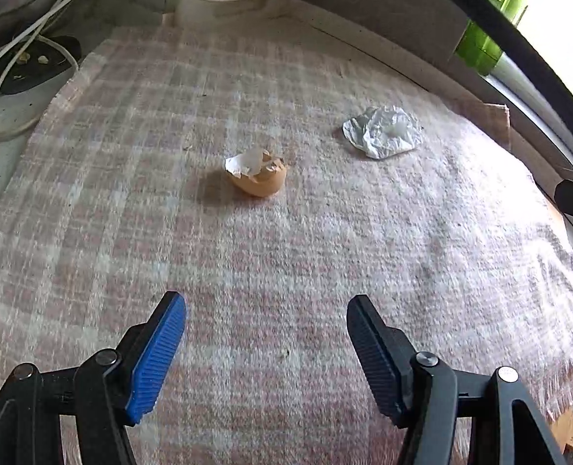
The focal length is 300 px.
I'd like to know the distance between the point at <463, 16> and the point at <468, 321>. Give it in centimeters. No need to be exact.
Roughly 48 cm.

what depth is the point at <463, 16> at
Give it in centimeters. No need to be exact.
Roughly 34 cm.

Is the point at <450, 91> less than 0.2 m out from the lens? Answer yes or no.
No.

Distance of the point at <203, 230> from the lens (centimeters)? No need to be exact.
Roughly 19 cm.

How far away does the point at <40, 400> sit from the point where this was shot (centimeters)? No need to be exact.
Roughly 5 cm.

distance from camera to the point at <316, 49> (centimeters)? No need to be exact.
Roughly 43 cm.

